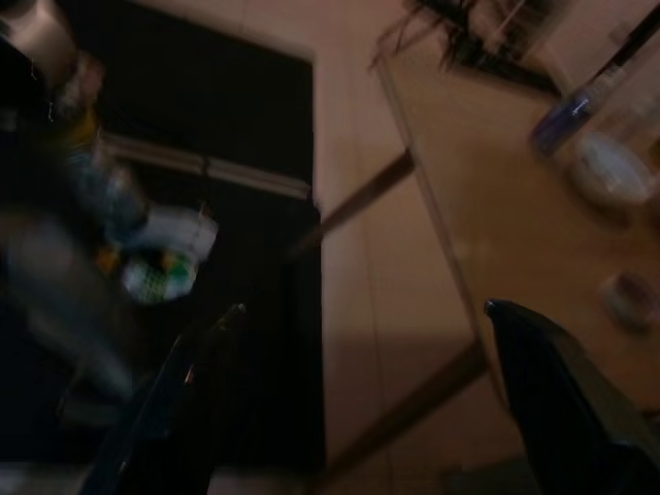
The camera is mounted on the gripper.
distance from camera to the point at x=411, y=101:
63.7 centimetres
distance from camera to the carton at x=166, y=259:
90.7 centimetres
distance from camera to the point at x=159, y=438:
6.5 centimetres
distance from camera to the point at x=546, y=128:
69.7 centimetres
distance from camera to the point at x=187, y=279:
91.2 centimetres
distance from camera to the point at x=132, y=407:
7.1 centimetres
